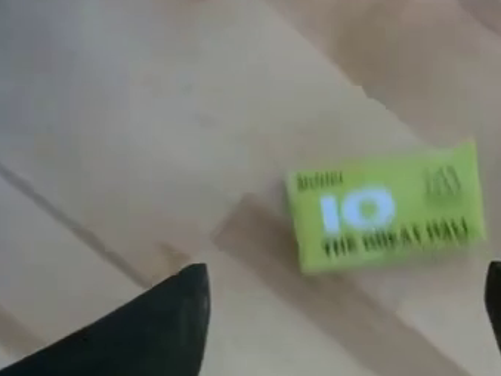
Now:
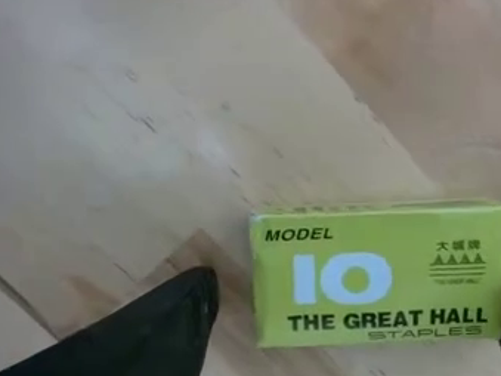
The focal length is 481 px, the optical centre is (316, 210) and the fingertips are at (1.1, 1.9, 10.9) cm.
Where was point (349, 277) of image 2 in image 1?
[363, 208]
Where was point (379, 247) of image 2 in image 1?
[382, 183]
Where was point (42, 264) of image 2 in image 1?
[135, 235]
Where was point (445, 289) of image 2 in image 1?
[435, 208]
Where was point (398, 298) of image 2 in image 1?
[401, 219]
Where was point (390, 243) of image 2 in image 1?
[390, 179]
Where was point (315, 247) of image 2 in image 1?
[335, 189]
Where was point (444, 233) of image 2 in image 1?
[428, 166]
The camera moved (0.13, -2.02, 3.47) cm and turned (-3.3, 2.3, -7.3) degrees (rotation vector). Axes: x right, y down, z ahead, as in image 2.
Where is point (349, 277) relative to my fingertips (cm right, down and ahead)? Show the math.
In image 1: (363, 208)
Lens distortion: small
With the camera's turn undone = (363, 208) rotated by (3.3, -2.3, 7.3) degrees = (345, 185)
Disparity in y = 185 − 277 = -92 px
Pixels from centre = 185 − 210 = -25 px
Depth = (focal length × move down − pixels from centre × move ahead) / disparity = (481 × (-2.02) − (-25) × 3.47) / (-92) = (-971.62 − (-86.75)) / (-92) = -884.87 / (-92) = 9.6 cm
Right of the camera = (x − centre x) × depth / focal length = (349 − 316) × 9.6 / 481 = 0.7 cm
Down from the camera = (y − centre y) × depth / focal length = (277 − 210) × 9.6 / 481 = 1.3 cm
Offset = (right, down, depth) − fingertips = (0.7, 1.3, 9.6) − (1.1, 1.9, 10.9) = (-0.4, -0.6, -1.3) cm
Between the fingers? yes
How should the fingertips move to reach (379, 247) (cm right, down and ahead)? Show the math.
In image 1: (382, 183)
Lens distortion: small
With the camera's turn undone = (382, 183) rotated by (3.3, -2.3, 7.3) degrees = (367, 163)
Disparity in y = 163 − 247 = -84 px
Pixels from centre = 163 − 210 = -47 px
Depth = (focal length × move down − pixels from centre × move ahead) / disparity = (481 × (-2.02) − (-47) × 3.47) / (-84) = (-971.62 − (-163.09)) / (-84) = -808.53 / (-84) = 9.6 cm
Right of the camera = (x − centre x) × depth / focal length = (379 − 316) × 9.6 / 481 = 1.3 cm
Down from the camera = (y − centre y) × depth / focal length = (247 − 210) × 9.6 / 481 = 0.7 cm
Offset = (right, down, depth) − fingertips = (1.3, 0.7, 9.6) − (1.1, 1.9, 10.9) = (0.2, -1.2, -1.3) cm
Between the fingers? maybe
